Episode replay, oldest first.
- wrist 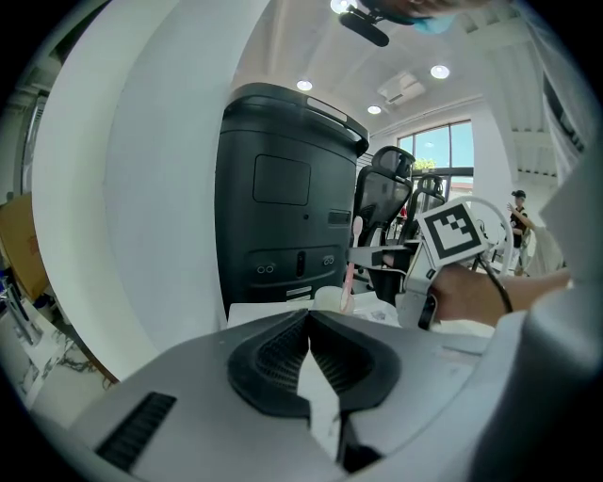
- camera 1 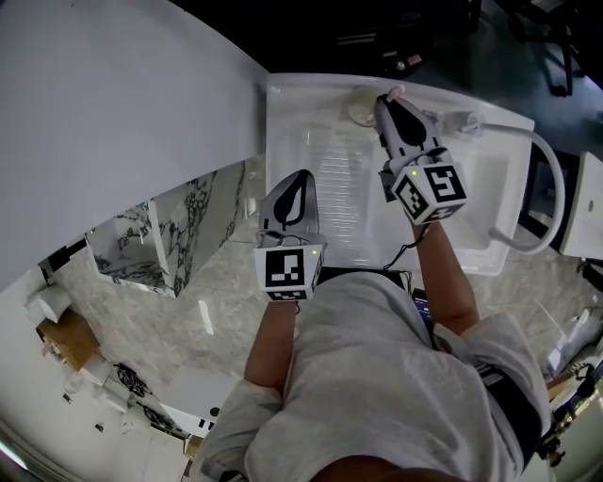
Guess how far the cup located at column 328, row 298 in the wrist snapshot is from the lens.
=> 27.7 cm
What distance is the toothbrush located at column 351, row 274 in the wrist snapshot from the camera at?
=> 24.0 cm
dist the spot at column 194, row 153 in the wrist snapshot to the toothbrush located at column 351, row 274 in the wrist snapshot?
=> 31.2 cm
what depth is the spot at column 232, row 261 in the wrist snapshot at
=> 37.0 cm
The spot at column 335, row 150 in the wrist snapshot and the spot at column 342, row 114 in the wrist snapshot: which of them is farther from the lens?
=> the spot at column 335, row 150 in the wrist snapshot
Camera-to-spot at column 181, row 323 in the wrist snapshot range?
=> 13.4 cm
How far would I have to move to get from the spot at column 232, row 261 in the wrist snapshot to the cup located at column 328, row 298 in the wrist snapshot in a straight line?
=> 27.0 cm
